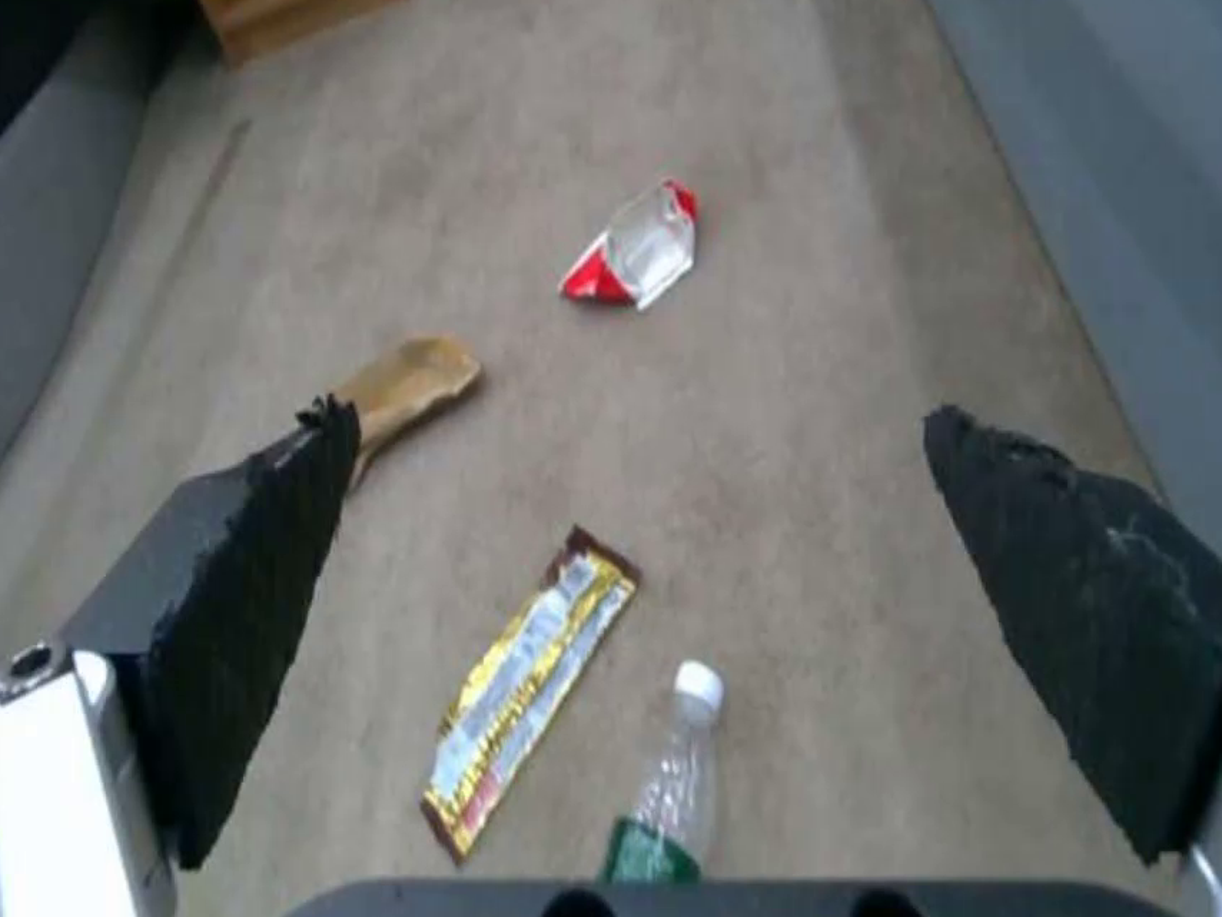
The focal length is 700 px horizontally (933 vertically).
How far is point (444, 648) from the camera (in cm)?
58.2
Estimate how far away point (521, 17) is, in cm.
114.0
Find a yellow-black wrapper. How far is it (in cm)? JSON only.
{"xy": [530, 691], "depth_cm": 53.1}
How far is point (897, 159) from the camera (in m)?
0.72
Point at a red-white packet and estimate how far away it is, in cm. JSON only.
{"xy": [633, 249], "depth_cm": 72.0}
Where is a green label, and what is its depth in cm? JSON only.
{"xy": [653, 856], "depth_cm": 39.9}
